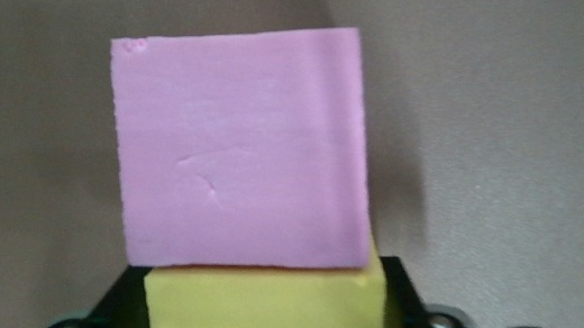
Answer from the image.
fingertips → the yellow block @ (265, 320) (inches)	2.0
range to the pink block @ (239, 151) from gripper tips (inches)	2.9
